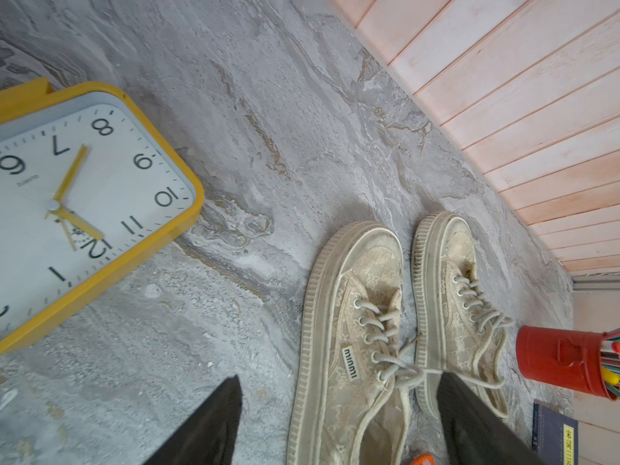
Input: I'm aiming for the yellow-framed clock at column 76, row 201: left or right from here?
Output: left
Input: Determine, in the wrist camera frame, whether the TCP must shift up or down to point straight at the yellow-framed clock at column 76, row 201.
Output: up
